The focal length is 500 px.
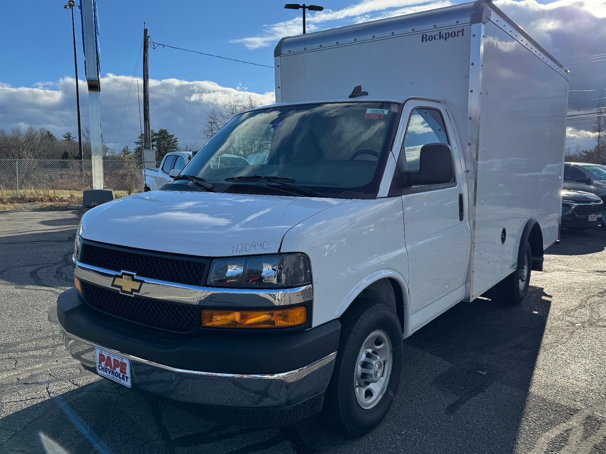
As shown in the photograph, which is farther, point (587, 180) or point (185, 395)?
point (587, 180)

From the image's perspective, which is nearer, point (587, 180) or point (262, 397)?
point (262, 397)

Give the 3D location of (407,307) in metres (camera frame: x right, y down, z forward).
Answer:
(0.73, 0.57, 3.50)

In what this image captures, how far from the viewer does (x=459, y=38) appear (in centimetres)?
421

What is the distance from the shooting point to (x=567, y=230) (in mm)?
13040

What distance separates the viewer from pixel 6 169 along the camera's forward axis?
71.0 feet

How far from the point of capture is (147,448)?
9.79 ft

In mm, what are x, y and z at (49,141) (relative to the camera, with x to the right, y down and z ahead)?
(-29333, -9873, 58782)

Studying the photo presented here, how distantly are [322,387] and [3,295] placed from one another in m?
5.19

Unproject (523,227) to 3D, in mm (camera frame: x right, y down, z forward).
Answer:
(2526, 8, 5696)

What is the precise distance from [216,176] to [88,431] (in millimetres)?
1885

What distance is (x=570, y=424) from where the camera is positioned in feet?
10.9

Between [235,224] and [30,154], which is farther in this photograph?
[30,154]

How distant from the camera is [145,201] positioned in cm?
323

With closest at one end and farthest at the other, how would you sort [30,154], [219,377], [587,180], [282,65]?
1. [219,377]
2. [282,65]
3. [587,180]
4. [30,154]

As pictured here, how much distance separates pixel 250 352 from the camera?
2.38 meters

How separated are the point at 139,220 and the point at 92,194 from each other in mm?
15079

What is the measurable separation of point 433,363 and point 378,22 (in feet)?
10.5

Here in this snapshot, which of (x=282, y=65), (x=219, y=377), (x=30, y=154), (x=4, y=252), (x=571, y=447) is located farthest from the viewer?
(x=30, y=154)

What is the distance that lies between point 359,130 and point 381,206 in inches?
29.1

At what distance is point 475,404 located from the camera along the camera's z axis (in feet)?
11.8

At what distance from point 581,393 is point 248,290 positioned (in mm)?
2896

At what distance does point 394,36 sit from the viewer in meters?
4.61
